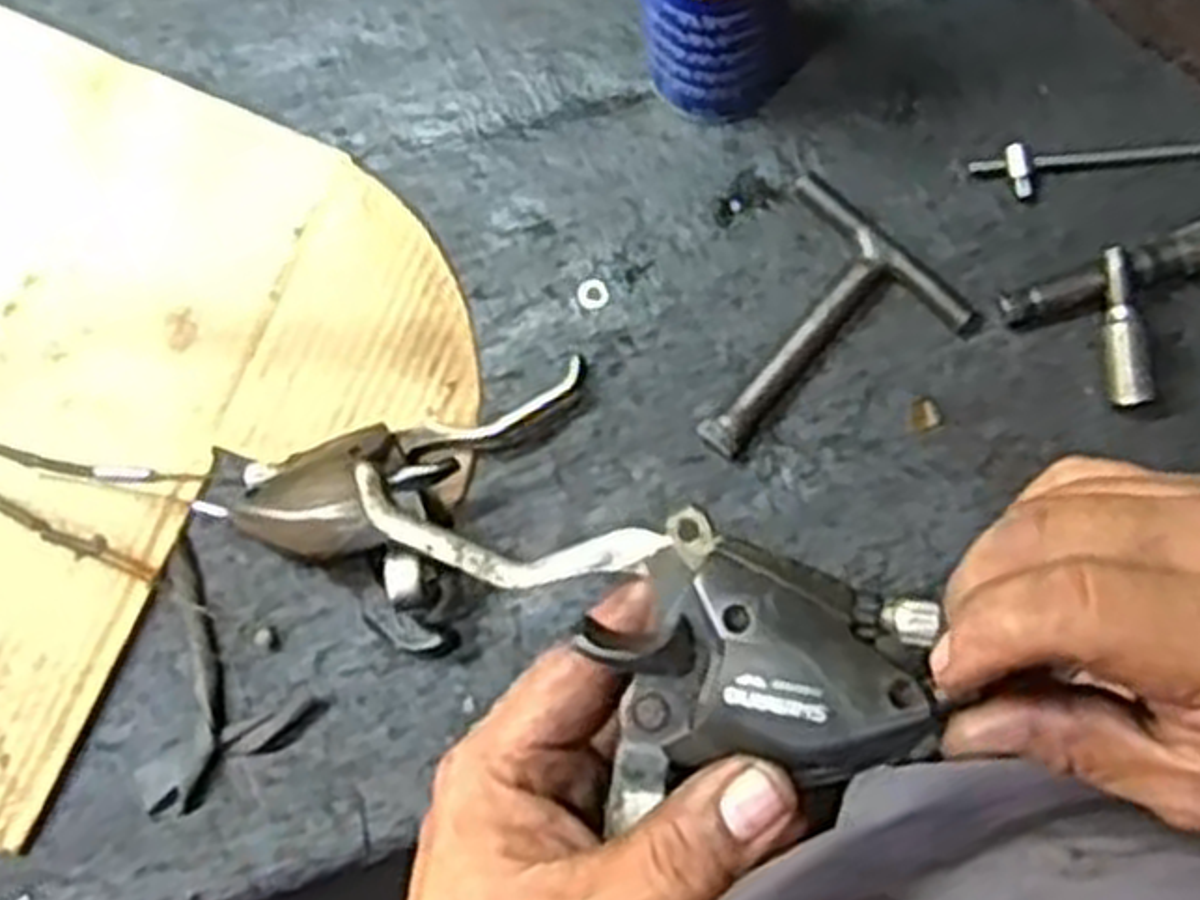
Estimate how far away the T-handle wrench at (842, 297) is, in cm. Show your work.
Edge pixels: (752, 173), (750, 450)
True span across the view ≈ 12.3 cm
Apparent span = sqrt((752 - 750)^2 + (450 - 173)^2) = 277 px
Focal length ≈ 1460 px
Distance = focal length * true span / apparent span = 1460 * 12.3 / 277 = 64.8 cm
